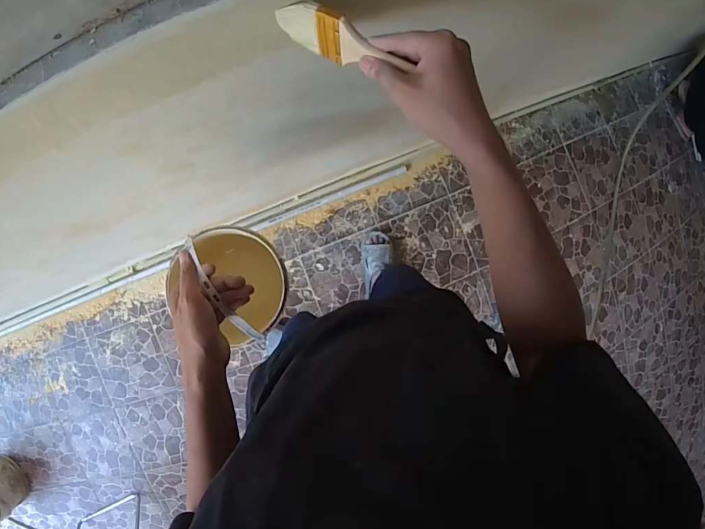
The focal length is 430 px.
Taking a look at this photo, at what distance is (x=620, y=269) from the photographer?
1537 mm

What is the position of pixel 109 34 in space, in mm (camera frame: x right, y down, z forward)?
(-209, -207, 293)

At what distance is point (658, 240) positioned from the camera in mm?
1540

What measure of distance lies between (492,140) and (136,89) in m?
0.359

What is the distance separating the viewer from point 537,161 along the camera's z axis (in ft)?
5.007

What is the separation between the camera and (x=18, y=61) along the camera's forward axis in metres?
0.271

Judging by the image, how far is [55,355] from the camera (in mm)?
1373

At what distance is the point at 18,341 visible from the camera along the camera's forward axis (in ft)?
4.432

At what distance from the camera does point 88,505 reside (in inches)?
54.13

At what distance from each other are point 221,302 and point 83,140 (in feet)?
0.862

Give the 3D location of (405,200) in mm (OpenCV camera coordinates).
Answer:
(192, -223, 1496)

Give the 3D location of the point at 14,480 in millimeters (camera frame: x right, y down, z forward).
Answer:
(-1430, 1034, 1265)

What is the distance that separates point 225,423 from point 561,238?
1.488 meters

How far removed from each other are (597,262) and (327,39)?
157.8 centimetres

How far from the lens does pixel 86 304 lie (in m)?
1.398

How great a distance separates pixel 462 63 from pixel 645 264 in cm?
176.4

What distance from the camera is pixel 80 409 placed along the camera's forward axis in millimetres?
1365
